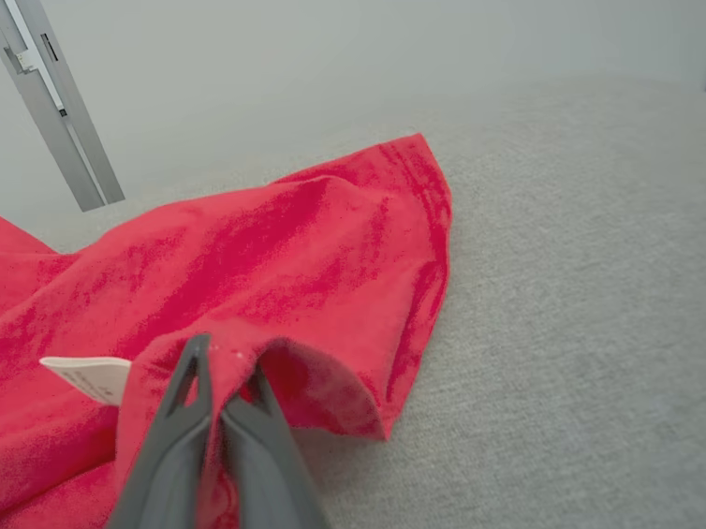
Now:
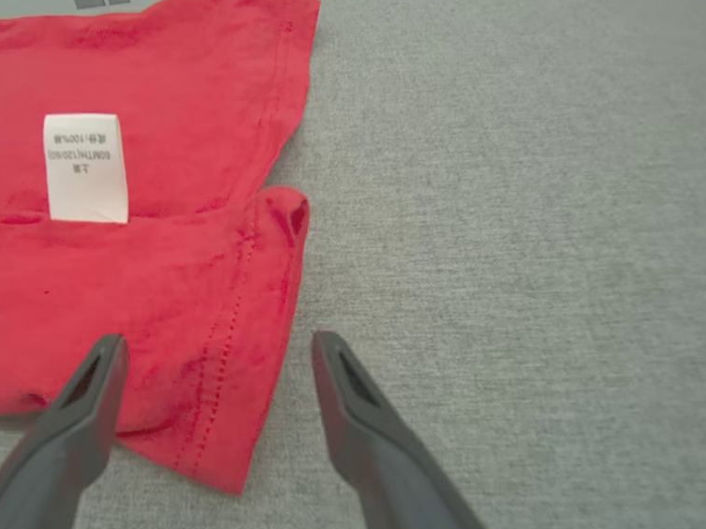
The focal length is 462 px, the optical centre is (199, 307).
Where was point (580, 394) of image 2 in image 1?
[584, 476]
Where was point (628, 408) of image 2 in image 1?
[627, 479]
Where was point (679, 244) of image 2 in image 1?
[626, 328]
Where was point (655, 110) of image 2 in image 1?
[575, 218]
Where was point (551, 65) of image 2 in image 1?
[481, 197]
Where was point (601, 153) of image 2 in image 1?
[541, 264]
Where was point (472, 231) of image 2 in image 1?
[457, 352]
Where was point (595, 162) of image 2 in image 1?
[539, 273]
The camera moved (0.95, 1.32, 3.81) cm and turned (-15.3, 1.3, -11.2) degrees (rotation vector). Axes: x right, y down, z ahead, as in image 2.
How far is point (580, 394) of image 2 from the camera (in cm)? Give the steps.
In image 1: (584, 476)
Lens distortion: too large to triangulate
Estimated depth ~ 11.9 cm
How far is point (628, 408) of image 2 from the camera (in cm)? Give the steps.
In image 1: (627, 479)
Lens distortion: too large to triangulate
Estimated depth ~ 11.5 cm
